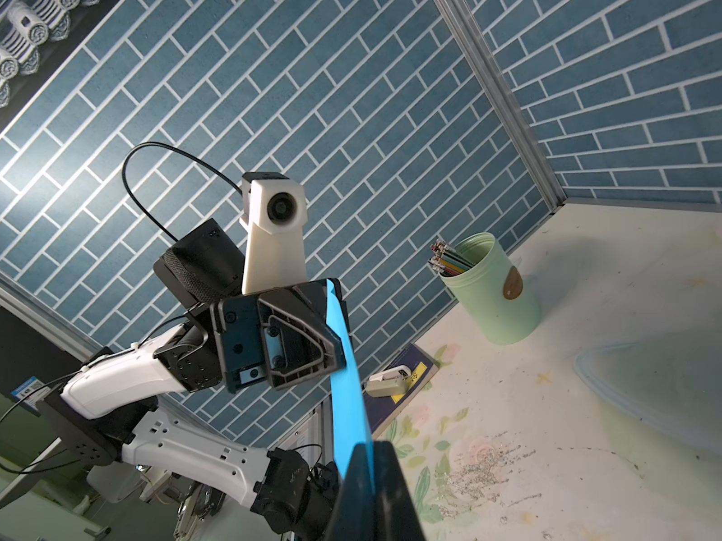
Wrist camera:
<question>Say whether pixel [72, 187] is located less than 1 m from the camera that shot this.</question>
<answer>yes</answer>
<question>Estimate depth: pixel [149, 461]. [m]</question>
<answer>0.407 m</answer>
